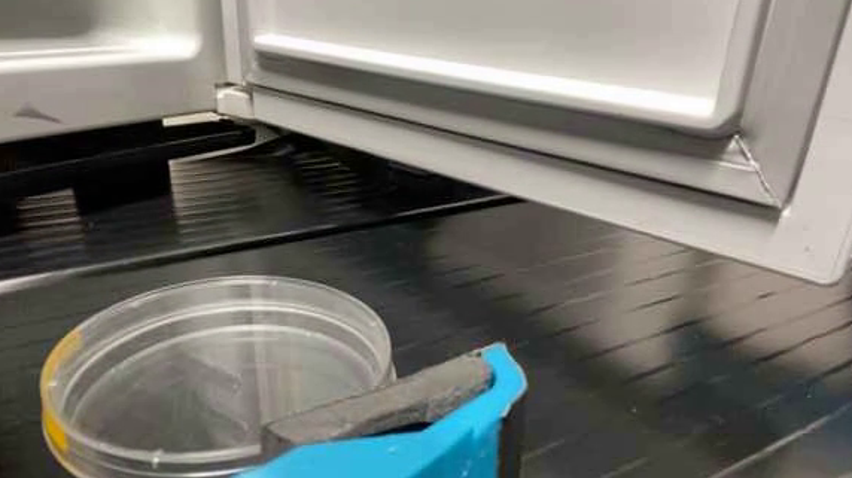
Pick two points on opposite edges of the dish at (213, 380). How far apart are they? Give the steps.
True size: about 9.7 cm
Edge pixels: (59, 463), (336, 290)
Size in pixels = sqrt((336 - 59)^2 + (463 - 290)^2) = 327 px
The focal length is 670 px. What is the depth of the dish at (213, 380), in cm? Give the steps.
Depth = focal length * true size / size in pixels = 670 * 9.7 / 327 = 19.9 cm
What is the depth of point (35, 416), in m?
0.196
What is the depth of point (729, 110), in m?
0.200
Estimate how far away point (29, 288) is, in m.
0.271
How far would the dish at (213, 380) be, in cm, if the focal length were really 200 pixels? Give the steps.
Depth = focal length * true size / size in pixels = 200 * 9.7 / 327 = 5.9 cm
